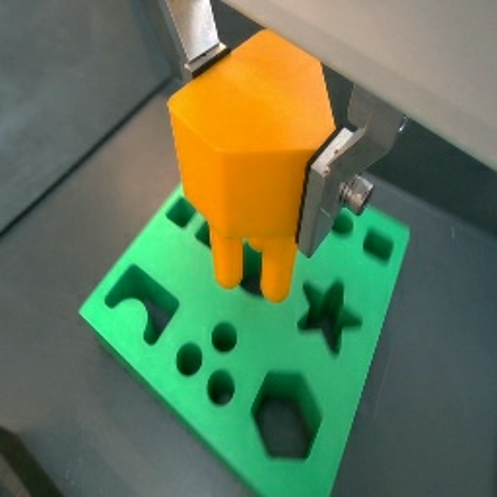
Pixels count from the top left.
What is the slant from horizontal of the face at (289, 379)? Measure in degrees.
87

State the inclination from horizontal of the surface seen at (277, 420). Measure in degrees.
1

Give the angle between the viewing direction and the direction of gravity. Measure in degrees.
37

